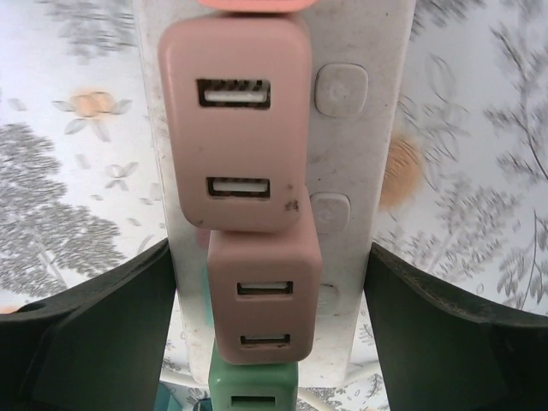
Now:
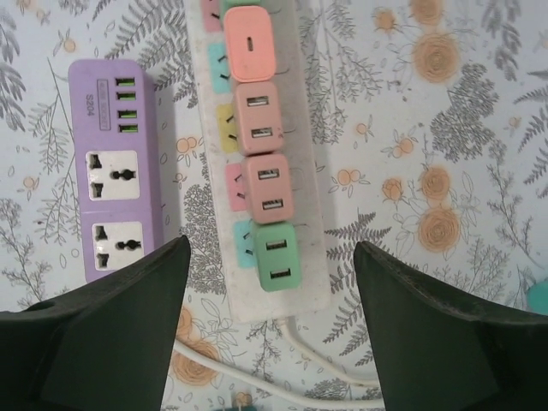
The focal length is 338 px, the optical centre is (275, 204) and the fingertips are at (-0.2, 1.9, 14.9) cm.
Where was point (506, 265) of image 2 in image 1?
[512, 215]
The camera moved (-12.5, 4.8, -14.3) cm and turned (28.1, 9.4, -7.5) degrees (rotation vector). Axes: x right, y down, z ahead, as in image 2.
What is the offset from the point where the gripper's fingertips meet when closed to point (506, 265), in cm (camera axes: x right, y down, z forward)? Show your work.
In image 1: (512, 215)
Lens distortion: small
Corrected for the turn = (512, 215) rotated by (-28.1, -9.4, 7.5) degrees = (453, 420)
Shift in y = 420 - 265 = 155 px
Pixels from centre = 420 - 204 = 216 px
Depth = (focal length * move down - pixels from centre * move ahead) / shift = (338 * 4.8 - 216 * (-14.3)) / 155 = (1622.4 - (-3088.8)) / 155 = 4711.2 / 155 = 30.4 cm
Right of the camera: about 21.0 cm
Down from the camera: about 5.6 cm
From the fingertips = (right, down, depth) - fingertips = (21.0, 5.6, 30.4) - (-0.2, 1.9, 14.9) = (21.2, 3.7, 15.5) cm
Would the fingertips close on that exact spot? no
